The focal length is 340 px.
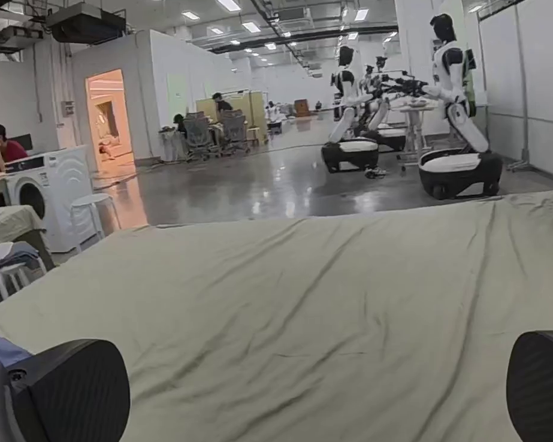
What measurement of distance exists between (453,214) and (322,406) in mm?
889

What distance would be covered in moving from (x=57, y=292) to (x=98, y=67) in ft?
26.591

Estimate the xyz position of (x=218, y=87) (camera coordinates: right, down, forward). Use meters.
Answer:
(-1.575, -3.478, 8.451)

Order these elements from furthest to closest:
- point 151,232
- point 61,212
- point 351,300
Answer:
1. point 61,212
2. point 151,232
3. point 351,300

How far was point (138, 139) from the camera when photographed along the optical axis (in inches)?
296.88

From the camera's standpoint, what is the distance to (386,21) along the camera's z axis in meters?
7.546

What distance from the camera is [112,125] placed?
25.785ft

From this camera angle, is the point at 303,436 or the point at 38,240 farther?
the point at 38,240

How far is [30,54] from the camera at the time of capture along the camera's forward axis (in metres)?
6.129

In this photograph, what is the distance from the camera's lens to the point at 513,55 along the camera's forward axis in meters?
2.790

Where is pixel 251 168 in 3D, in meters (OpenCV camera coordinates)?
(-0.432, -0.878, 5.714)

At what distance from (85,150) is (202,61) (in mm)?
6509

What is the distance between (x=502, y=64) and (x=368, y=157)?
204.4cm

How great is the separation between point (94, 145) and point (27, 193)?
5887 millimetres

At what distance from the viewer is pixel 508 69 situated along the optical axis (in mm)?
2984

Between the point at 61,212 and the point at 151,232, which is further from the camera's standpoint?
the point at 61,212

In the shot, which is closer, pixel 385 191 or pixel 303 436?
pixel 303 436

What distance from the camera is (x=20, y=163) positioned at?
7.837 feet

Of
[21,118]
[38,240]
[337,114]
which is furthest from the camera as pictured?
[21,118]

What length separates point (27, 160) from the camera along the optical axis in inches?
93.25

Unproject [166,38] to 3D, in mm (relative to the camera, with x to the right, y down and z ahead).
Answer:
(-2788, -4345, 7260)

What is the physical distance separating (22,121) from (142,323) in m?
8.193

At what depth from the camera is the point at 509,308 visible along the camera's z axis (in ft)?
1.835
